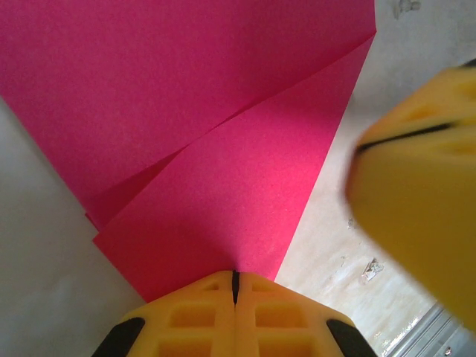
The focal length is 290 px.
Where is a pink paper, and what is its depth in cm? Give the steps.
Location: (222, 208)
Edges: (143, 297), (350, 93)
Size in pixels = √((350 − 143)² + (297 − 93)²) = 291 px
Real size ≈ 8.7 cm
Distance = focal length × real size ÷ size in pixels = 290 × 8.7 ÷ 291 = 8.7 cm
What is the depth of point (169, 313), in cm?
6.8
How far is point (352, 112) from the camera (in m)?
0.098
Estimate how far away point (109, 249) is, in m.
0.068
